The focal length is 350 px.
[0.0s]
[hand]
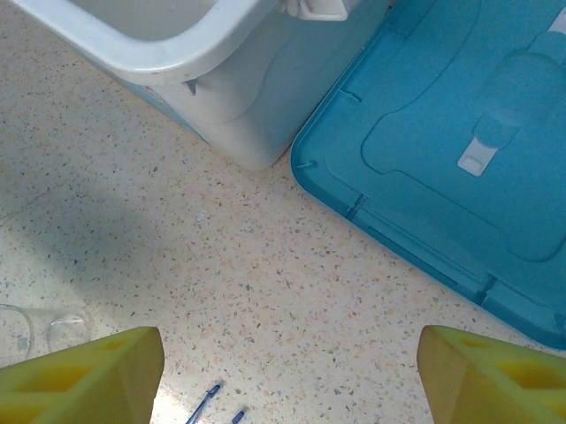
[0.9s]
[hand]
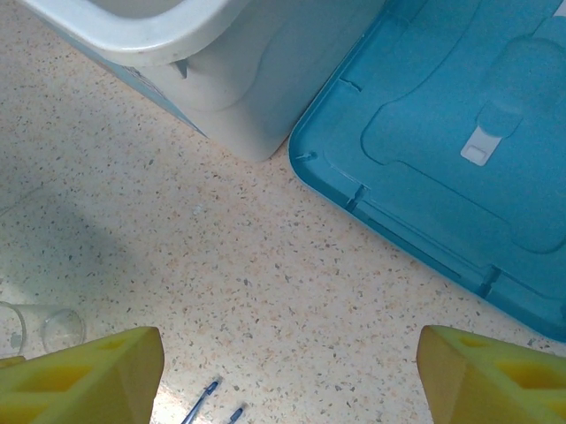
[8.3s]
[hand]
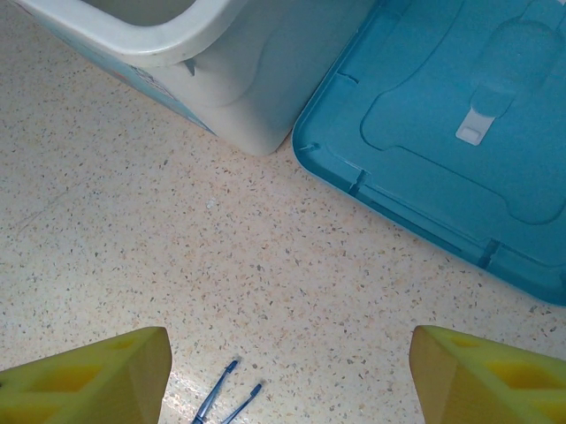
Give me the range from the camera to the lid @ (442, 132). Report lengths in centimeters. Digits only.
26.9
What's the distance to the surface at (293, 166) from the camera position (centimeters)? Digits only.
29.4
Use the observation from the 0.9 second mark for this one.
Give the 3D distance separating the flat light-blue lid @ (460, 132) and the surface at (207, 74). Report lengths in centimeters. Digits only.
19.7
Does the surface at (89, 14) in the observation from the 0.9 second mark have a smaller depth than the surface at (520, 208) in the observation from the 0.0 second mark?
yes
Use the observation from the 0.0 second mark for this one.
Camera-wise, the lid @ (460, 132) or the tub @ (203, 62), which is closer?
tub
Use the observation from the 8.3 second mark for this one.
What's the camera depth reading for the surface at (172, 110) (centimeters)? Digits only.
32.6
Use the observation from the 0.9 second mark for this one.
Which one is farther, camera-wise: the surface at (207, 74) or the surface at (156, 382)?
surface at (207, 74)
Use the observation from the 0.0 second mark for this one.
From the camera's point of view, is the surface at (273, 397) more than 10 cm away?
yes
